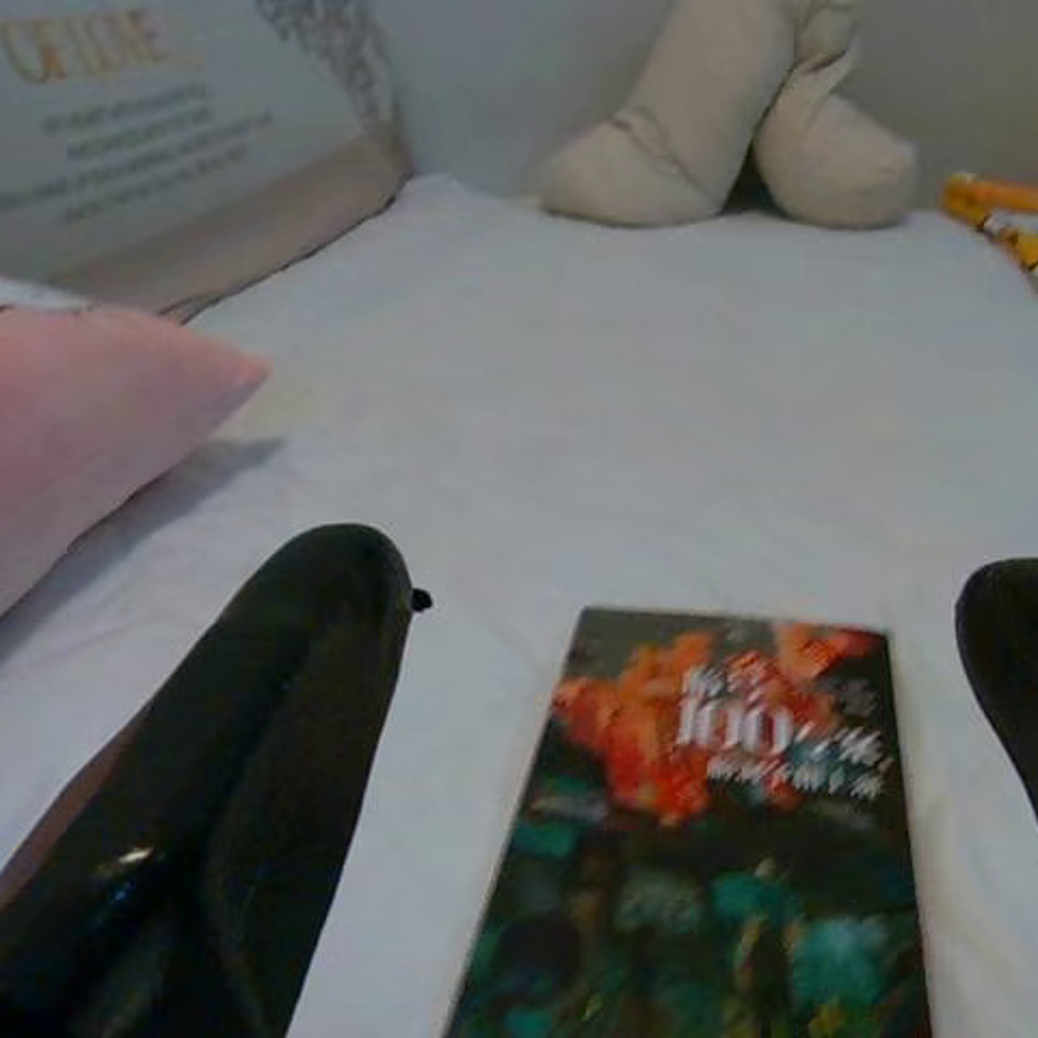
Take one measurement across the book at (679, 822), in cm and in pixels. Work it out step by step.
Physical span ≈ 13.9 cm
Edges: (513, 822), (905, 822)
Apparent span = 905 - 513 = 392 px
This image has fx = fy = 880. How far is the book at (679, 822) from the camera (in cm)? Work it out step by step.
Depth = focal length * physical span / apparent span = 880 * 13.9 / 392 = 31.2 cm
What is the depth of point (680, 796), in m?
0.321
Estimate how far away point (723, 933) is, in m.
0.277
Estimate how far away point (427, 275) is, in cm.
88.3
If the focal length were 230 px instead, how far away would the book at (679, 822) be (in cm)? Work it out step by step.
Depth = focal length * physical span / apparent span = 230 * 13.9 / 392 = 8.2 cm
